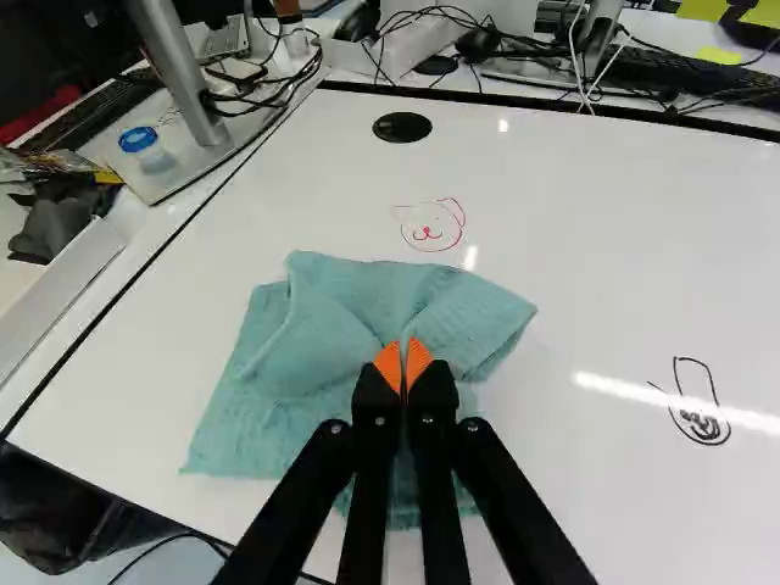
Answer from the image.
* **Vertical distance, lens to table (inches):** 9
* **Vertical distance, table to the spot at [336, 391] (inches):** 1
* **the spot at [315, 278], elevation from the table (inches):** 1
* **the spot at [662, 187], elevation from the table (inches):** 0
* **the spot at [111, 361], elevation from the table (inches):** 0
